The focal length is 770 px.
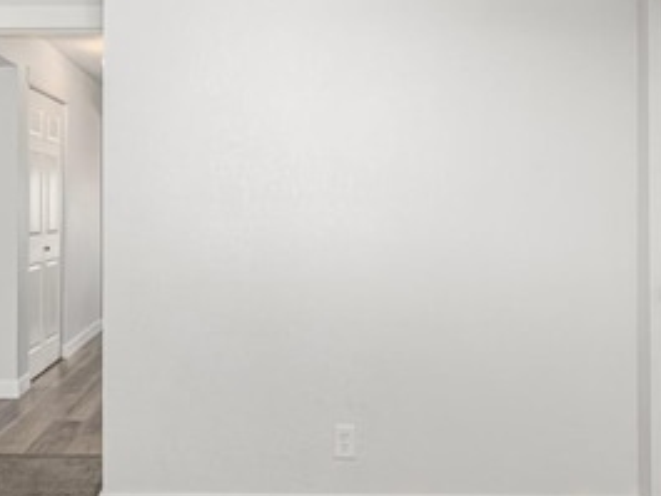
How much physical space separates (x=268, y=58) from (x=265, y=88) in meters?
0.12

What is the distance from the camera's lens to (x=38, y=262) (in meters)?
5.41

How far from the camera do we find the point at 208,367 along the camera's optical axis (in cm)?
305

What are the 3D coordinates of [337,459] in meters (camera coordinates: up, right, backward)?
(-0.83, 0.01, -3.11)

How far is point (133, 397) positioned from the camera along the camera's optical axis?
3.02 m

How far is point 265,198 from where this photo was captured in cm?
304

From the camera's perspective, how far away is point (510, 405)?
316cm

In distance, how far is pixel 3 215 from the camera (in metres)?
4.81

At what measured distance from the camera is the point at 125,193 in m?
2.97

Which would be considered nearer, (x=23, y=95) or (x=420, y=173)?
(x=420, y=173)

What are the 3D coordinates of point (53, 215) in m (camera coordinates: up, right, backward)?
(0.25, -2.17, -5.81)

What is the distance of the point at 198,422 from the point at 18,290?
232cm

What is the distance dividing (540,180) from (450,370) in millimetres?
827

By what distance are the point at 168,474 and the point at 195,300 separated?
2.28 feet

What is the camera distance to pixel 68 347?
6.26 m

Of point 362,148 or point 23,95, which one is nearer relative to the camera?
point 362,148

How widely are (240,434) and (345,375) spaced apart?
1.56 feet

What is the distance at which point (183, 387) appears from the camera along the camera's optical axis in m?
3.04

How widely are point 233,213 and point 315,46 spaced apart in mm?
737

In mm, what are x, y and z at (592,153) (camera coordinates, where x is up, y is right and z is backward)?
(380, 1013, -3151)

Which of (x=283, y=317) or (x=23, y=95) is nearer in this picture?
(x=283, y=317)
